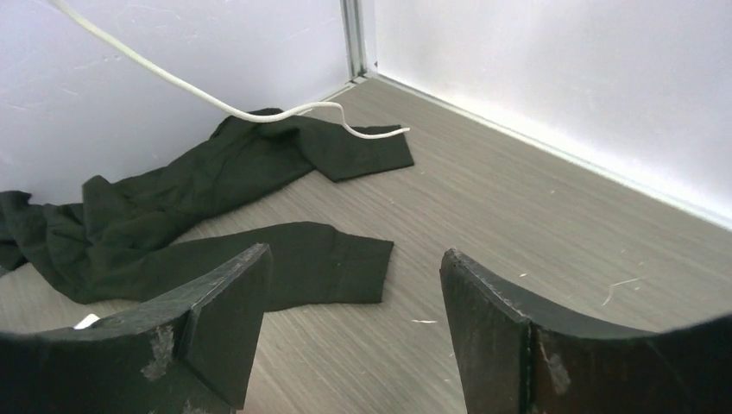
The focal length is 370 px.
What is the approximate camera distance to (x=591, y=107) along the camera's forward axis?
502mm

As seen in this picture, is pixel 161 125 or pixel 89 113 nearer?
pixel 89 113

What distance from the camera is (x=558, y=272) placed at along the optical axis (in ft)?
1.333

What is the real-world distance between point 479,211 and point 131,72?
538 mm

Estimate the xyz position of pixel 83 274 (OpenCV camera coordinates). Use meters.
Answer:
(-0.328, 0.074, 0.435)

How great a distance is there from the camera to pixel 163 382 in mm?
71

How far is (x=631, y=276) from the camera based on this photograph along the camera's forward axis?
39.4 cm

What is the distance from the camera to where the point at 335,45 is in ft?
2.502

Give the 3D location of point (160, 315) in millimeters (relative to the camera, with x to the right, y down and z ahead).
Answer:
(-43, 22, 80)

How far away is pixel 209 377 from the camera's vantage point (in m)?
0.093

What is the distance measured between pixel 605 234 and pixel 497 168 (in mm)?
161

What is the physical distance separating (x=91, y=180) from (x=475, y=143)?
1.803ft

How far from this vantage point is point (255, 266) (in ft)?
0.432

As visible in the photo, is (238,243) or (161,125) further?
(161,125)

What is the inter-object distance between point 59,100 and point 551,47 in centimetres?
67.6

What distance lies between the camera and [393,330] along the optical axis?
0.380 metres

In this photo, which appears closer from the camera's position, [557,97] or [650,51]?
[650,51]

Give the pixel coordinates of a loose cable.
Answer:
[233,111]
